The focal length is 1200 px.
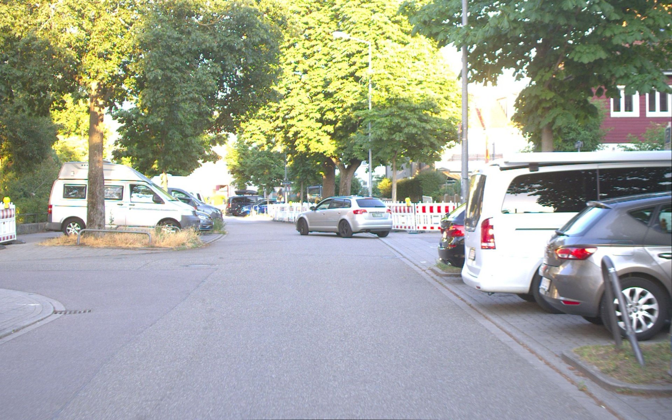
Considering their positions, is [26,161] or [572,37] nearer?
[572,37]

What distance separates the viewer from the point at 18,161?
45694 mm

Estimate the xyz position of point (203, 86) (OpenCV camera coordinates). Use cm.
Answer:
(-344, -311, 3151)

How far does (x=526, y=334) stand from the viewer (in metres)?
13.0

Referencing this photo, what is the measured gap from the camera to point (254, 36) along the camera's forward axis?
35349 millimetres

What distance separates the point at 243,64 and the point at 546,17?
14.2 m

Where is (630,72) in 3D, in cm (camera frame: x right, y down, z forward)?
(508, -226, 2050)

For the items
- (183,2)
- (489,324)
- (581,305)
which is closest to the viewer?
(581,305)

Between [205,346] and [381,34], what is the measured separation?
53.0 m

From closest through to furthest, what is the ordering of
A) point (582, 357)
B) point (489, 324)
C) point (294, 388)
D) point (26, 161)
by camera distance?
1. point (294, 388)
2. point (582, 357)
3. point (489, 324)
4. point (26, 161)

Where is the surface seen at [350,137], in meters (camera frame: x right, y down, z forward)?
(0.96, -3.97, 69.90)

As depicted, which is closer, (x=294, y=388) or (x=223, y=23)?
(x=294, y=388)

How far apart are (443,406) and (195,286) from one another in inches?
450

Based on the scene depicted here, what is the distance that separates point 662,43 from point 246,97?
62.9ft

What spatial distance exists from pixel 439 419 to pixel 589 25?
1368cm

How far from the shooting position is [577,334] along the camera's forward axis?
12.7 m

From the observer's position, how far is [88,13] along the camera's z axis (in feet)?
106

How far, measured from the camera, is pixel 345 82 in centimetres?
6544

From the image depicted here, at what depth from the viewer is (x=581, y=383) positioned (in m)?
9.69

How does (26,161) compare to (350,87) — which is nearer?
(26,161)

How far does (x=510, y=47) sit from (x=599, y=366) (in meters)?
12.3

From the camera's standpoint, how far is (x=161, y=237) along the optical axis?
33.8 meters

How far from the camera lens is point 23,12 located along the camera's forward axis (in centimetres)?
3203
